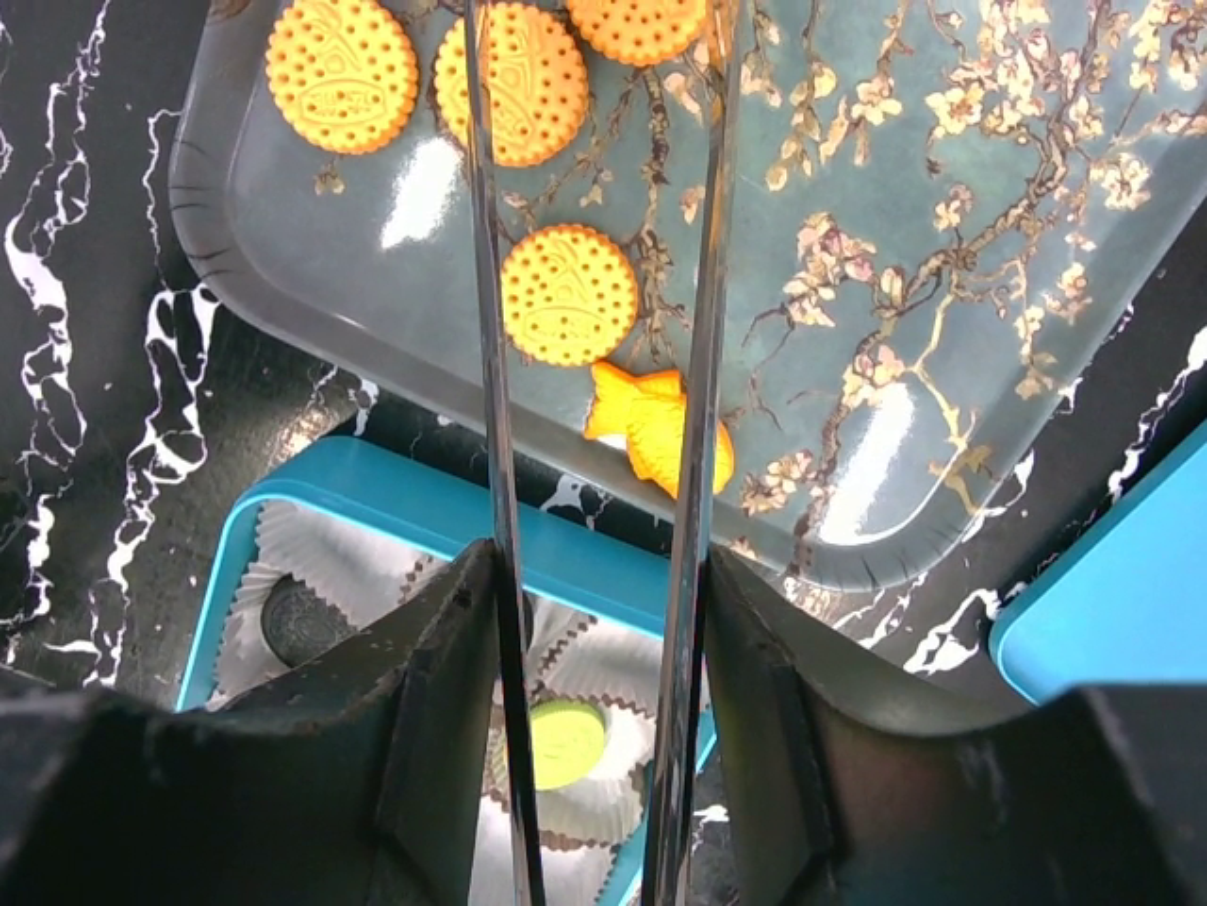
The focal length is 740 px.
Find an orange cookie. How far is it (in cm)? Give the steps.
Location: (342, 57)
Edge pixels: (268, 77), (417, 77)
Size in the image = 417 - 268 = 149 px
True size ≈ 4.8 cm
Depth = focal length · true size / size in the image = 740 · 4.8 / 149 = 23.8 cm
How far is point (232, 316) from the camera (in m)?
0.273
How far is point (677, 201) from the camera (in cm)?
25.1
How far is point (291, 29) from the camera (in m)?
0.228
